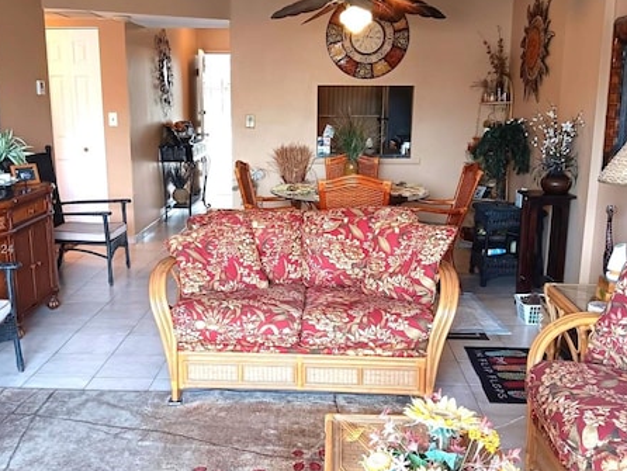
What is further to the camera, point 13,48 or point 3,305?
point 13,48

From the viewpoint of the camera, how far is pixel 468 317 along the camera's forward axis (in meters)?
4.68

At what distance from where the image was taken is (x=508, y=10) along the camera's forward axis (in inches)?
256

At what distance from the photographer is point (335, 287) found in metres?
3.63

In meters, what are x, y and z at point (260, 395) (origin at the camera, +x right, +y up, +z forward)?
(-0.27, -0.82, 3.38)

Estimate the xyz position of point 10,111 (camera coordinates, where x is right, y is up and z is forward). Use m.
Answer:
(-2.33, 0.95, 5.08)

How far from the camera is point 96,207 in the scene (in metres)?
7.05

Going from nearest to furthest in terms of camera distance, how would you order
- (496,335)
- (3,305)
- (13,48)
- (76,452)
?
(76,452)
(3,305)
(496,335)
(13,48)

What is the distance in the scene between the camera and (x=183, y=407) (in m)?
3.25

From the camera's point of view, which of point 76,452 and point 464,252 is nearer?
point 76,452

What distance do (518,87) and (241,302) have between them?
4.12 m

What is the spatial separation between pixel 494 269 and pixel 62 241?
3.45 metres

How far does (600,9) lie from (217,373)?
3.31m

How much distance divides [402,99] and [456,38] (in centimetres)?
75

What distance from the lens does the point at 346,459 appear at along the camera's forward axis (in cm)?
210

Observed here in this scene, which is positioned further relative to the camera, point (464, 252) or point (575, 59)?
point (464, 252)

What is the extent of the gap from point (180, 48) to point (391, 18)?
417cm

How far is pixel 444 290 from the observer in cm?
318

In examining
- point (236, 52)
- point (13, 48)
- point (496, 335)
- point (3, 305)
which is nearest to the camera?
point (3, 305)

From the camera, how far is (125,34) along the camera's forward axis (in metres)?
6.74

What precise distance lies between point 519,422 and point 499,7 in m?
4.59

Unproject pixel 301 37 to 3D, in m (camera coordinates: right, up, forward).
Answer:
(-0.12, 1.93, 6.58)

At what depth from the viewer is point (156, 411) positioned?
3.20 metres
